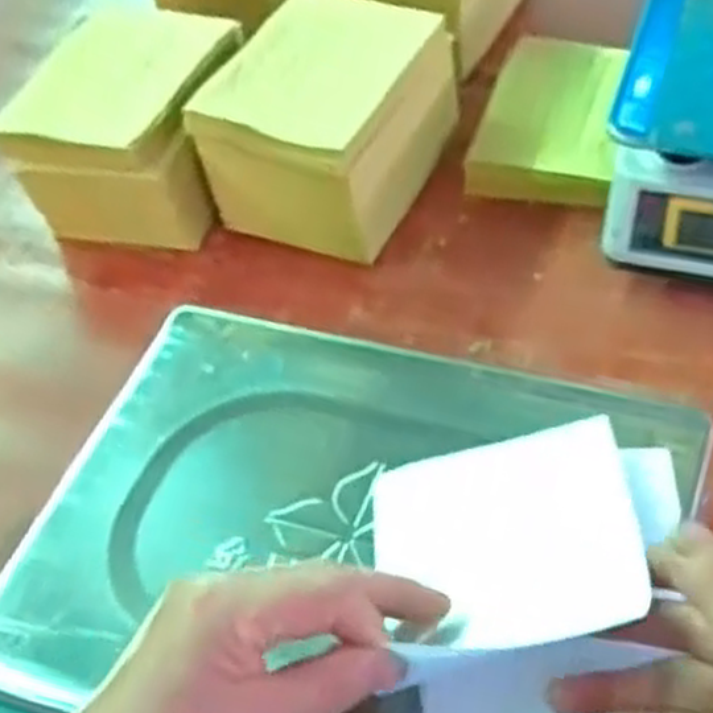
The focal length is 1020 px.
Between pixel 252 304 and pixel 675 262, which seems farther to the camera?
pixel 252 304

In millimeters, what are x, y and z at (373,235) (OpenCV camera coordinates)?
(12, -81, 715)

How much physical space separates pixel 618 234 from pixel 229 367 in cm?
27.1

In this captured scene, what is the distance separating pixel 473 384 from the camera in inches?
20.40

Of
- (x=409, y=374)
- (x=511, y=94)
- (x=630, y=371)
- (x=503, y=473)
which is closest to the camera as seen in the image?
(x=503, y=473)

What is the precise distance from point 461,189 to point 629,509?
0.41 metres

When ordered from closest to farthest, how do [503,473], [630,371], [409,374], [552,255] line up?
[503,473], [409,374], [630,371], [552,255]

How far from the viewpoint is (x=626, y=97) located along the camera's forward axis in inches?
25.14

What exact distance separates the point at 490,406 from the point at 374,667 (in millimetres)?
196

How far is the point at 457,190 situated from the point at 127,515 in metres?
0.39

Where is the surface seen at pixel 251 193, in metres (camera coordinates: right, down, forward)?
(-0.070, -0.109, 0.722)

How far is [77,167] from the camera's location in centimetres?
73.5

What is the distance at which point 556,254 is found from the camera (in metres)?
0.71

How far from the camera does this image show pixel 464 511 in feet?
1.45

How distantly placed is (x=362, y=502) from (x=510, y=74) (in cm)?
45.8

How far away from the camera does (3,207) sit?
33.19 inches

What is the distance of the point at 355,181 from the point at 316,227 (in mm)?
45

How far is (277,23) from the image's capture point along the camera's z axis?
769 millimetres

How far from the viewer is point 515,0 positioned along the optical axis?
0.91 meters

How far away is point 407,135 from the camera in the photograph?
733 mm

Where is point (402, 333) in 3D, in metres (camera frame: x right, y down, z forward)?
(0.031, -0.015, 0.689)

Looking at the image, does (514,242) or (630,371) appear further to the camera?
(514,242)
